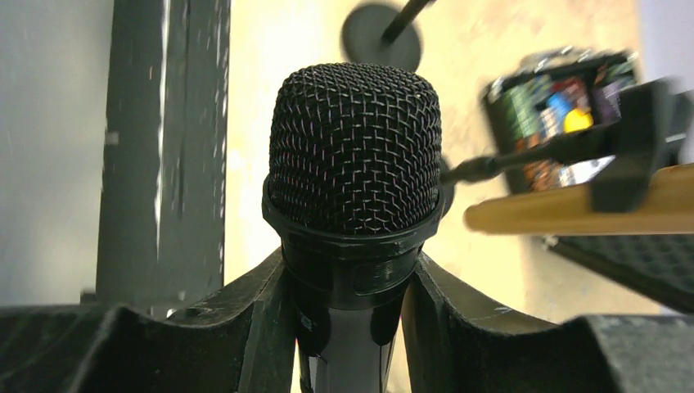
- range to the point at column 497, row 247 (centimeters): 49.5
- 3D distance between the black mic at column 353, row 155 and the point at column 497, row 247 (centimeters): 47.0
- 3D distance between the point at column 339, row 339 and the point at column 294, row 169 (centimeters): 5.7
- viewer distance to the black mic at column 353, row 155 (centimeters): 7.6
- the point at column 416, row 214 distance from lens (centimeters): 8.5
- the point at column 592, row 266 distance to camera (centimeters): 41.8
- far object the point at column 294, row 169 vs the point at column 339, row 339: point at column 339, row 339
